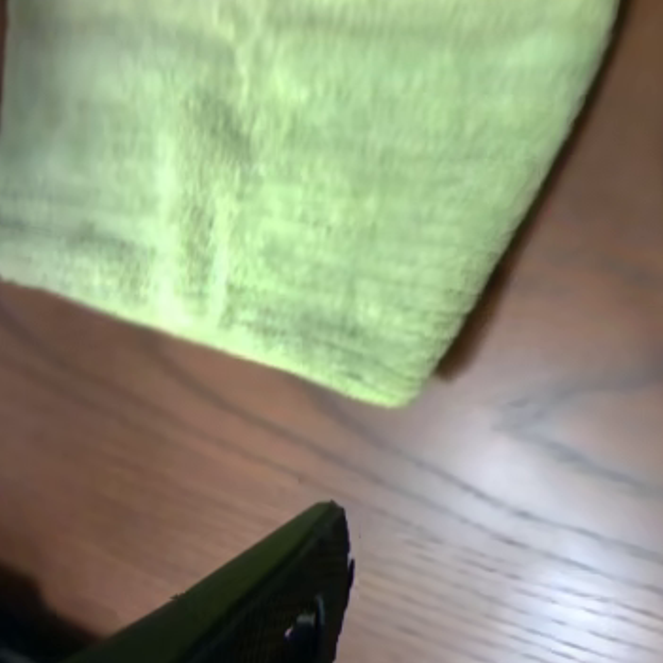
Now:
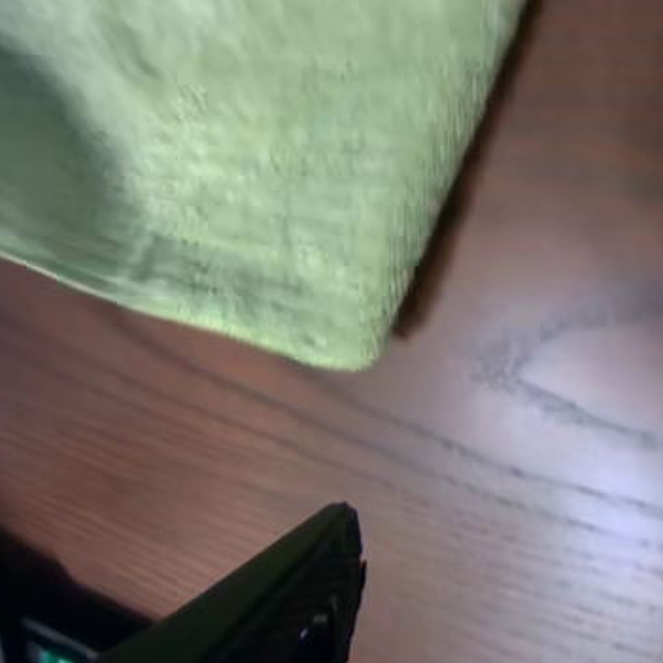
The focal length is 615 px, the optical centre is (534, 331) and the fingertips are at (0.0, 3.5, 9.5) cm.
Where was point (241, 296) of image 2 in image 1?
[301, 338]
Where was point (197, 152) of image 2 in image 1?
[273, 210]
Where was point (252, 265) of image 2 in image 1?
[314, 310]
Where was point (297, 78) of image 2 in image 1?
[375, 157]
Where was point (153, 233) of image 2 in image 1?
[226, 280]
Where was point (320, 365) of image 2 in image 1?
[360, 399]
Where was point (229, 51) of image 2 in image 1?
[315, 130]
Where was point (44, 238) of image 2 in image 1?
[126, 287]
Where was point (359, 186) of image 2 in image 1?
[425, 249]
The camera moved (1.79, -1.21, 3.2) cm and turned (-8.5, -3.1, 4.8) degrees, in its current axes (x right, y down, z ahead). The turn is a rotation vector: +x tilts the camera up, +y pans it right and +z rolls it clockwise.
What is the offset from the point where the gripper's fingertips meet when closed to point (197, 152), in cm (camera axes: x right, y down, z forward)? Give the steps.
Match in image 1: (273, 210)
Lens distortion: small
Corrected for the turn = (273, 210) rotated by (8.5, 3.1, -4.8) degrees = (289, 137)
Disparity in x = 289 - 197 = 92 px
Pixels from centre = 289 - 534 = -245 px
Depth = (focal length * move right - pixels from centre * move ahead) / disparity = (615 * 1.79 - (-245) * 3.2) / 92 = (1100.85 - (-784)) / 92 = 1884.85 / 92 = 20.5 cm
Right of the camera = (x - centre x) * depth / focal length = (197 - 534) * 20.5 / 615 = -11.2 cm
Down from the camera = (y - centre y) * depth / focal length = (152 - 331) * 20.5 / 615 = -6.0 cm
From the fingertips = (right, down, depth) - fingertips = (-11.2, -6.0, 20.5) - (0.0, 3.5, 9.5) = (-11.2, -9.5, 11.0) cm
Would closing now pinch that exact spot? no
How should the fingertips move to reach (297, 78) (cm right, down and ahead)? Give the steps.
Match in image 1: (375, 157)
Lens distortion: small
Corrected for the turn = (375, 157) rotated by (8.5, 3.1, -4.8) degrees = (384, 70)
Disparity in x = 384 - 297 = 87 px
Pixels from centre = 384 - 534 = -150 px
Depth = (focal length * move right - pixels from centre * move ahead) / disparity = (615 * 1.79 - (-150) * 3.2) / 87 = (1100.85 - (-480)) / 87 = 1580.85 / 87 = 18.2 cm
Right of the camera = (x - centre x) * depth / focal length = (297 - 534) * 18.2 / 615 = -7.0 cm
Down from the camera = (y - centre y) * depth / focal length = (78 - 331) * 18.2 / 615 = -7.5 cm
From the fingertips = (right, down, depth) - fingertips = (-7.0, -7.5, 18.2) - (0.0, 3.5, 9.5) = (-7.0, -11.0, 8.7) cm
Would closing now pinch that exact spot? no
